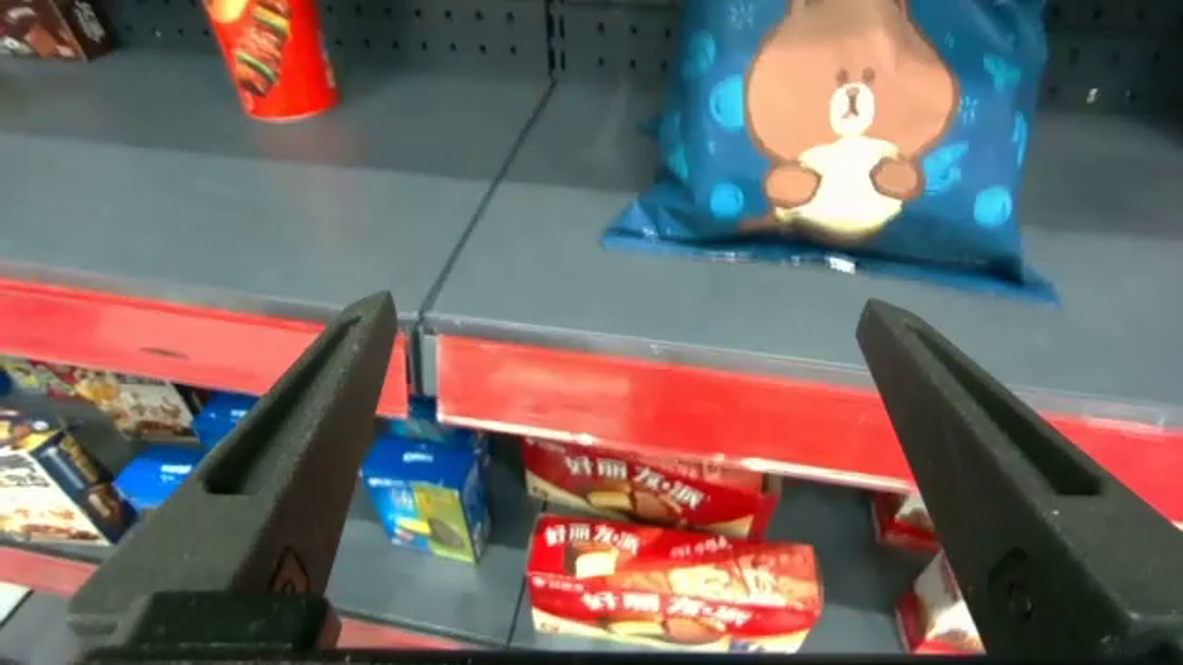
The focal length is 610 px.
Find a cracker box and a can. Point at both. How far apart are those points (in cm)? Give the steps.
Cracker box: pixel (658, 588), depth: about 48.2 cm
Can: pixel (261, 36), depth: about 37.7 cm
Offset across the image: about 46.8 cm
Depth offset = 48.2 - 37.7 = 10.5 cm
Straight-line distance = sqrt(offset across the image^2 + depth offset^2) = sqrt(46.8^2 + 10.5^2) = 48.0 cm
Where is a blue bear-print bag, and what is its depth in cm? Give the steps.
Position in the image: (843, 122)
Opposite edges: (660, 149), (1024, 149)
Apparent span = 1024 - 660 = 364 px
Actual span: about 15.7 cm
Depth = focal length * actual span / apparent span = 610 * 15.7 / 364 = 26.3 cm
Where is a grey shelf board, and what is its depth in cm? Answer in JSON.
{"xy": [540, 289], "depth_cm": 28.5}
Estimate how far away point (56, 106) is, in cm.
43.5
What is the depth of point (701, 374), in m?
0.251
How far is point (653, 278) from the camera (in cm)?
29.2
